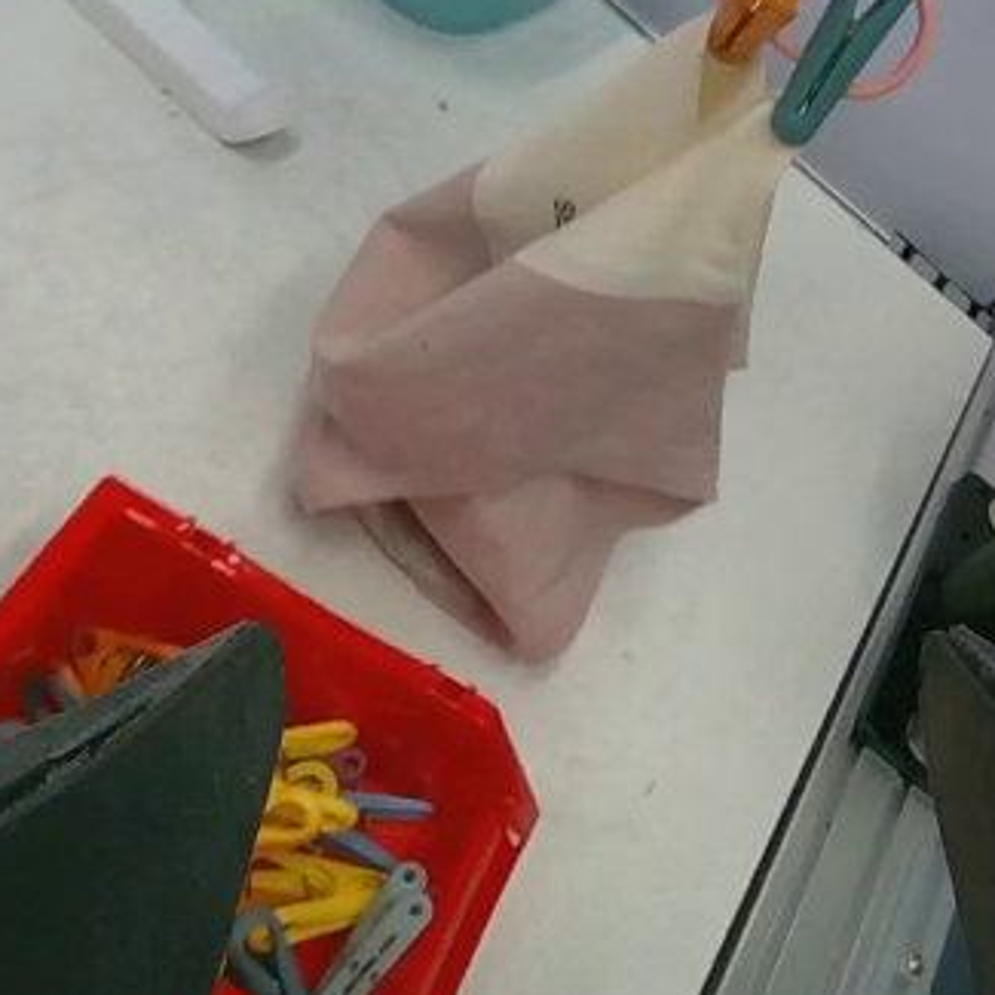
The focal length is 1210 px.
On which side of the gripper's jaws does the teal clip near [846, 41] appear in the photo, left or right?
right
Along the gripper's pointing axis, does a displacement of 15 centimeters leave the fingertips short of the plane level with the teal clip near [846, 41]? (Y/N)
Y
